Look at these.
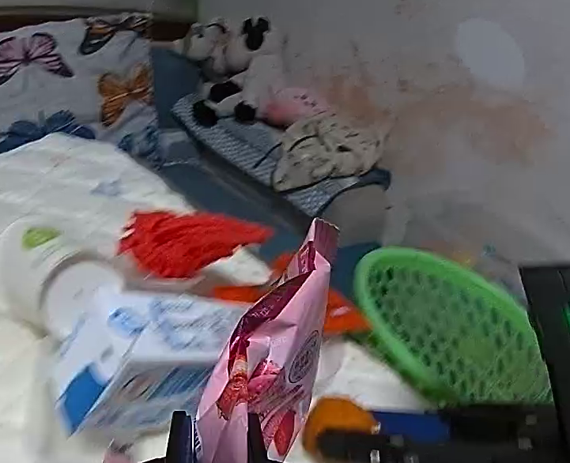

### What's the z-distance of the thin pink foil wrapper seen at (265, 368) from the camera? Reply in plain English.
Looks like 122 mm.

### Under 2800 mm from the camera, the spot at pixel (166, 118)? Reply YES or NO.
YES

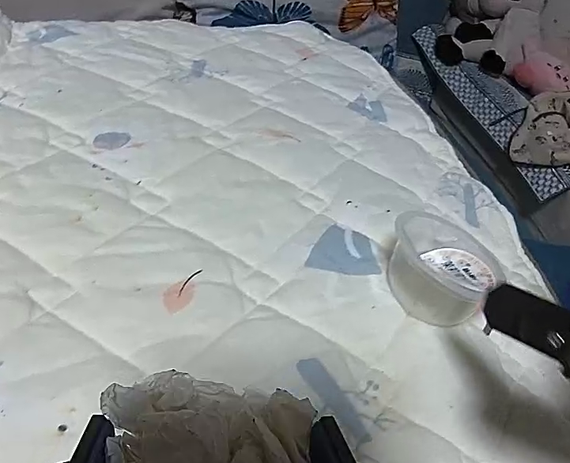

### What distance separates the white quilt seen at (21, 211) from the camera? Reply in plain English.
It's 225 mm away.

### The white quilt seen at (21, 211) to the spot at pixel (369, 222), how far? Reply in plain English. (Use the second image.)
It comes to 199 mm.

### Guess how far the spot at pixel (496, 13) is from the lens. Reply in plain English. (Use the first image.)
About 1008 mm.

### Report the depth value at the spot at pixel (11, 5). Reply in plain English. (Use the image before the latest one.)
Roughly 1579 mm from the viewpoint.

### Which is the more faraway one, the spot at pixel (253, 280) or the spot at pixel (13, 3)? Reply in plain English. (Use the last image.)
The spot at pixel (13, 3) sits farther back.

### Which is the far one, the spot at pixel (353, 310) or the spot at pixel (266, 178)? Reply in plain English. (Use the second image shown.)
I think the spot at pixel (266, 178).

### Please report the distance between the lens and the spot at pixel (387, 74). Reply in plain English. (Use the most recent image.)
502 mm from the camera.

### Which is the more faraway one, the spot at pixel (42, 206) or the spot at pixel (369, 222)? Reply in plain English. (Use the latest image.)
The spot at pixel (369, 222), I'd say.

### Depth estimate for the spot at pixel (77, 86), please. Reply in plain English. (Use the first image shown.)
Maybe 1130 mm.

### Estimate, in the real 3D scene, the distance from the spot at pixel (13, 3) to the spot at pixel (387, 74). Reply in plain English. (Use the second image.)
779 mm

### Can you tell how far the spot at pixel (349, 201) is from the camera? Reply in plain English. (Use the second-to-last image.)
That's 1195 mm.

